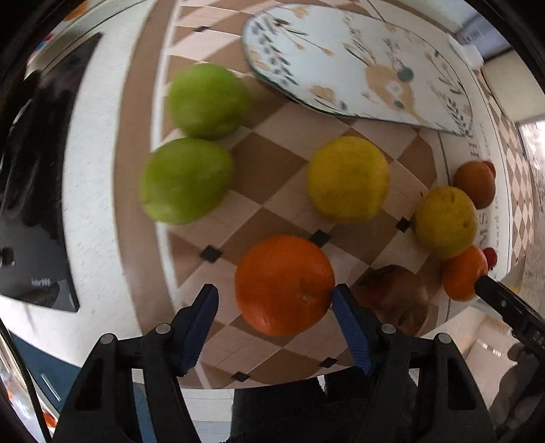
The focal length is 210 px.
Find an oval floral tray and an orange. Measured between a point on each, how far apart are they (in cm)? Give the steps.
Oval floral tray: pixel (345, 63), depth: about 14.2 cm
Orange: pixel (284, 279), depth: about 10.3 cm
Difference in the image plane: about 19.3 cm
Depth difference = 14.2 - 10.3 = 3.9 cm
Straight-line distance = sqrt(difference in the image plane^2 + depth difference^2) = sqrt(19.3^2 + 3.9^2) = 19.7 cm
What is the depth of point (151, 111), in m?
0.138
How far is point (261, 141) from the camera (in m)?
0.149
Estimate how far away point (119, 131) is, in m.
0.136
